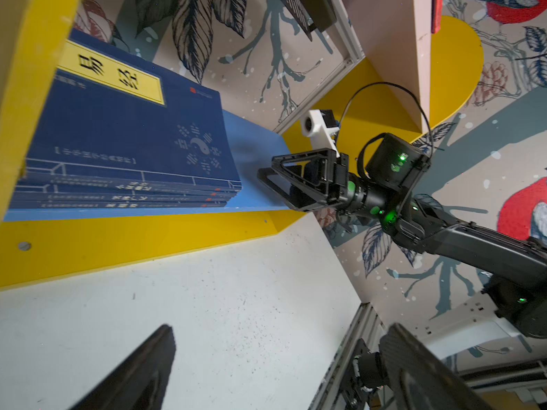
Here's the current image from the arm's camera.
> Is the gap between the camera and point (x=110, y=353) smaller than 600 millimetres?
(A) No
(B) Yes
B
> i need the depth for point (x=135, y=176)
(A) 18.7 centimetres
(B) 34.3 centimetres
A
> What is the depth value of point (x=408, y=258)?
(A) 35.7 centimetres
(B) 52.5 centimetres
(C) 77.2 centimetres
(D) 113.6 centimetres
C
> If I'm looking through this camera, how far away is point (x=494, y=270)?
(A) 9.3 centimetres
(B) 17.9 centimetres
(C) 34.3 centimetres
C
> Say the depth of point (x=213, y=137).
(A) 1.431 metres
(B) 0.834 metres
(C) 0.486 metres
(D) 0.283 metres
D
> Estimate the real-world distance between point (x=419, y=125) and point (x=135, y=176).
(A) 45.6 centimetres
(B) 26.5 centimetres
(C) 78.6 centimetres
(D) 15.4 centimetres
A
